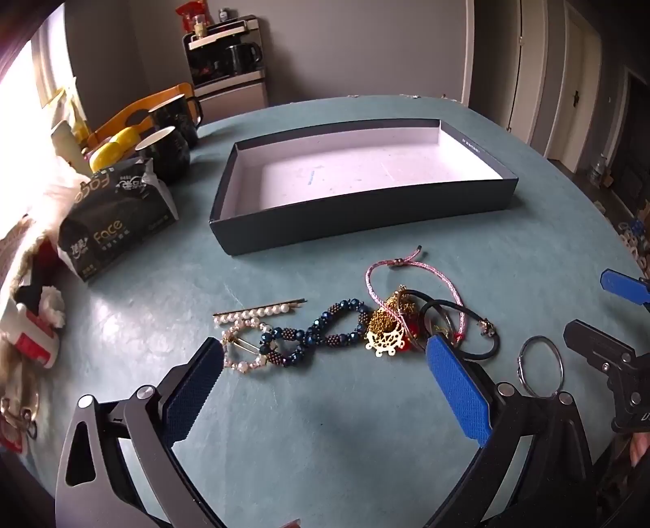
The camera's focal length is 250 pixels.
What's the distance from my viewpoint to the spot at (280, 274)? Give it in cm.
18.9 cm

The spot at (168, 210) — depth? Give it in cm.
23.6 cm

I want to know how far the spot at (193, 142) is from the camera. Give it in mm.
407 mm

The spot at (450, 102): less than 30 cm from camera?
nope

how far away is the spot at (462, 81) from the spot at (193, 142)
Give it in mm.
1721 mm

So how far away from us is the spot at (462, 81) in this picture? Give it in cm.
113.5 cm

